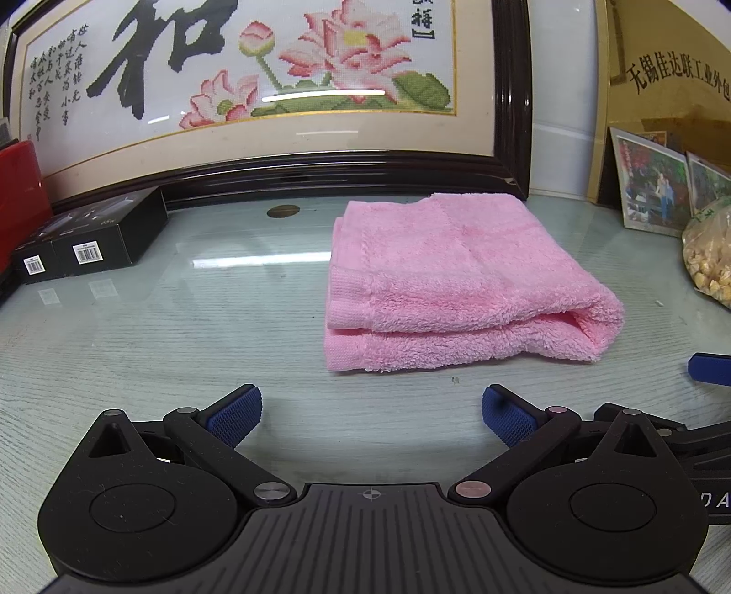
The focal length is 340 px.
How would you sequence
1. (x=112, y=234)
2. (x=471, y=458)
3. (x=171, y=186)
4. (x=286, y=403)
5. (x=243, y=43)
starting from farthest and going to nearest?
(x=171, y=186), (x=243, y=43), (x=112, y=234), (x=286, y=403), (x=471, y=458)

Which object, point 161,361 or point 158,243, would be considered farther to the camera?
point 158,243

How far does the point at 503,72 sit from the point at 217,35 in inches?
12.82

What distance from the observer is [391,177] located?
1.134 feet

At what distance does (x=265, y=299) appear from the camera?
21.9 cm

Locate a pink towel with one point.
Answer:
(457, 274)

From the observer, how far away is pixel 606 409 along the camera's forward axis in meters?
0.122

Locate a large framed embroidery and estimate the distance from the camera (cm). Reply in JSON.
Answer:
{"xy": [274, 82], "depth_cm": 29.9}

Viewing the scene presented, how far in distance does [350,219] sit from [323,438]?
6.48 inches

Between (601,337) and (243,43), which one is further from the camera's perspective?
(243,43)

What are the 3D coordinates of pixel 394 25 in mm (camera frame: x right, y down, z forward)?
(23, -305, 272)

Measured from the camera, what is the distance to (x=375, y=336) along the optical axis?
0.528 ft

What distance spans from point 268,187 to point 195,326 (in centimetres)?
21.1

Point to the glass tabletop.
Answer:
(160, 329)

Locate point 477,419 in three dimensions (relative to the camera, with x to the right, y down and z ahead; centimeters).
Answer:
(4.9, 5.2, 15.0)

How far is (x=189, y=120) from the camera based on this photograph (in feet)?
1.017

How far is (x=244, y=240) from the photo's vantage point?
28.7 centimetres

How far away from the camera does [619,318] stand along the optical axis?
0.508ft

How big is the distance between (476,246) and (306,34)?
0.297 metres

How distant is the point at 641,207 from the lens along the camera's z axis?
12.94 inches
